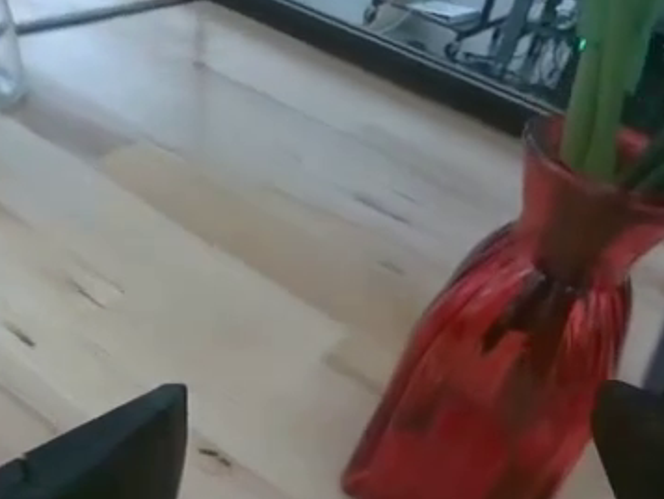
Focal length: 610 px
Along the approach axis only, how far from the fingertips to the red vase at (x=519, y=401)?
Approx. 2.3 centimeters.
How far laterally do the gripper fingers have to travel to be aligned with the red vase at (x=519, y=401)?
About 3.1 centimeters right, I think.
